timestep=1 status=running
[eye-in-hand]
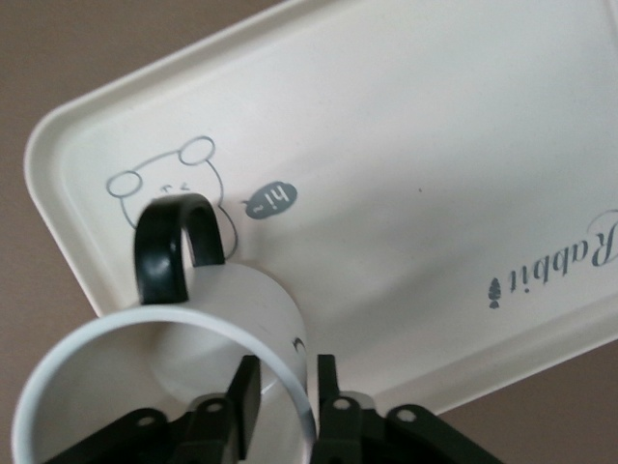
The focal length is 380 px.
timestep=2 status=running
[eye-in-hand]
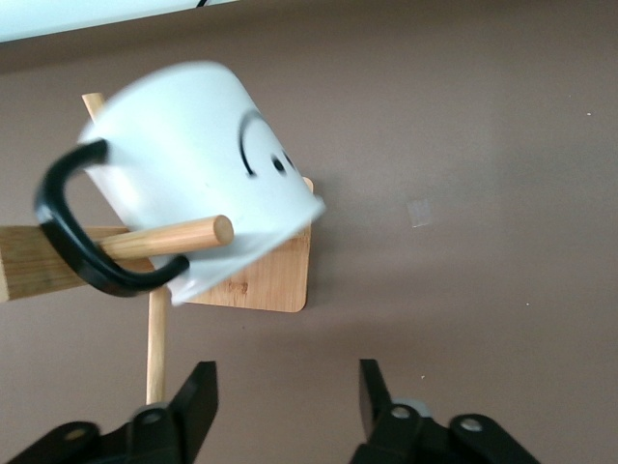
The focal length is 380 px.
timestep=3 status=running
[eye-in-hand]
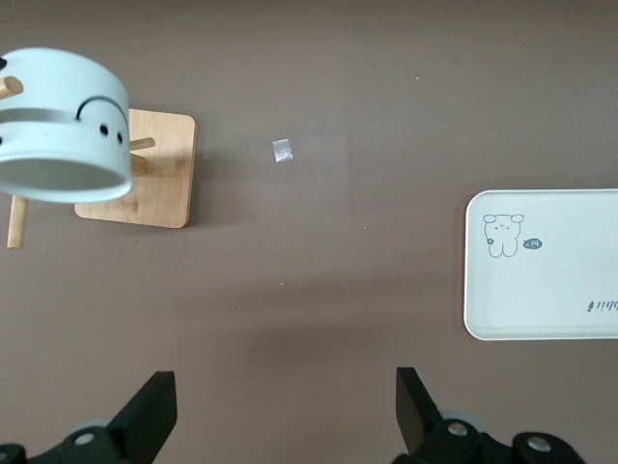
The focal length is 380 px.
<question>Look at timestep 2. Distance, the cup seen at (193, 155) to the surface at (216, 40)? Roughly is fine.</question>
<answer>384 mm</answer>
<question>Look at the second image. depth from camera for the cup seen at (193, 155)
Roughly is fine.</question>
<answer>146 mm</answer>
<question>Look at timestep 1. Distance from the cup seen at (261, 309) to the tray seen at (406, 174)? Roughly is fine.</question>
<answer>106 mm</answer>
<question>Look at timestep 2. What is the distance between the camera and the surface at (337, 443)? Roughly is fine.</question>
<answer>451 mm</answer>
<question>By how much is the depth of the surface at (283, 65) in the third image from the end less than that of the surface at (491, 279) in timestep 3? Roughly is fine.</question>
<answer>364 mm</answer>
